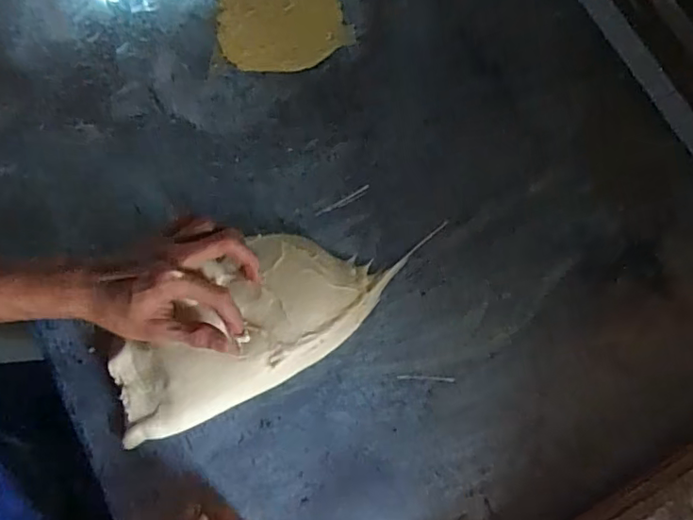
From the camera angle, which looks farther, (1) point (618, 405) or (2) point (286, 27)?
(2) point (286, 27)

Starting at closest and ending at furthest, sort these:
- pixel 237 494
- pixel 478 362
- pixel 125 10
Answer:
pixel 237 494
pixel 478 362
pixel 125 10

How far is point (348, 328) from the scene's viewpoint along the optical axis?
0.489 meters

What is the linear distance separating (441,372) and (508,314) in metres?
0.083

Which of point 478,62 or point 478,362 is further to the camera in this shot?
point 478,62

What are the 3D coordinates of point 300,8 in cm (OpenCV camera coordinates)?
(-4.7, -25.6, 56.2)

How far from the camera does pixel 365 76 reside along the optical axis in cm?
54.9

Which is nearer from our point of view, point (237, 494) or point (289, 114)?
point (237, 494)

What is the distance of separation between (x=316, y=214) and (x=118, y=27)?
279mm

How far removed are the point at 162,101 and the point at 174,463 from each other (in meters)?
0.335

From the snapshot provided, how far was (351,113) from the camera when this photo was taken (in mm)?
539

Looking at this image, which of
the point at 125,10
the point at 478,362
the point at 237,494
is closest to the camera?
the point at 237,494

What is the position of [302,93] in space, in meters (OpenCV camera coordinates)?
(-0.044, -0.163, 0.543)

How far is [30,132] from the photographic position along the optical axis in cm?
51.6

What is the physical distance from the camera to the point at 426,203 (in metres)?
0.535

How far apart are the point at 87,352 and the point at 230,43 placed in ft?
1.067

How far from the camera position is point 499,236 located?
1.748 feet

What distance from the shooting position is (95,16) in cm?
55.6

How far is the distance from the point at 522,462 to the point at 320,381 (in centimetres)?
18.5

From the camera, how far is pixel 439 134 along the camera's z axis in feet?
1.801

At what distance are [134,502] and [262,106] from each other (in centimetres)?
36.9

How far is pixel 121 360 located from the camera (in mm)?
454

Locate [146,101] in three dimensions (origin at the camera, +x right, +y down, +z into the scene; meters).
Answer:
(-0.195, -0.154, 0.531)
